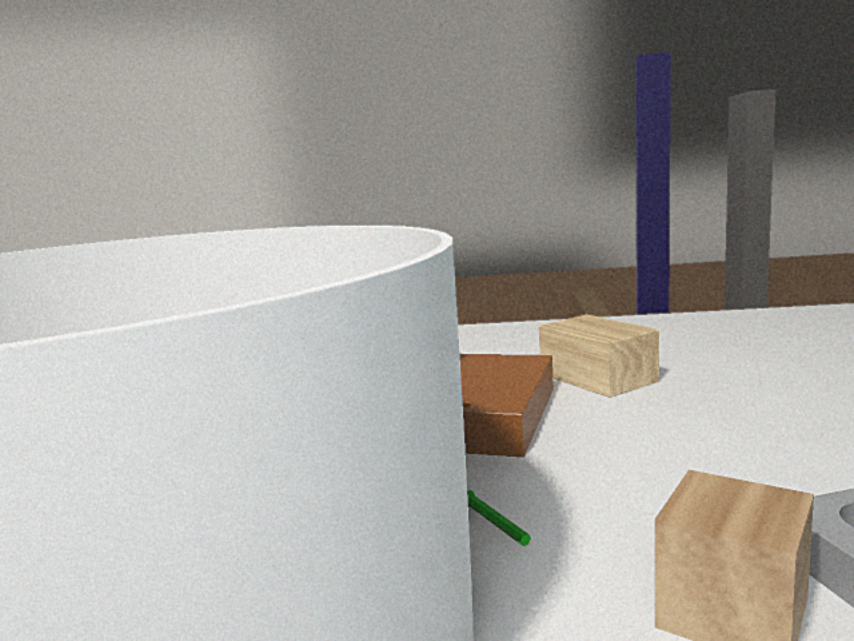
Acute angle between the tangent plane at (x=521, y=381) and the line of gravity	90 deg
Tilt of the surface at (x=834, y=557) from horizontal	90 deg
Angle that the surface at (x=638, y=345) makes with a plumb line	0 deg
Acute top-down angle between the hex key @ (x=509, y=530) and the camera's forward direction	28 deg
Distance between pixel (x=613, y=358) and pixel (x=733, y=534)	21.2 cm
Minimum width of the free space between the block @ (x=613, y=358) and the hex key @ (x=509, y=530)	14.2 cm
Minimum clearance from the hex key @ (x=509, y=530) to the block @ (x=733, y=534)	5.3 cm
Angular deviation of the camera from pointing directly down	77 deg
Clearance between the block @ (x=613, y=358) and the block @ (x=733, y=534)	16.9 cm
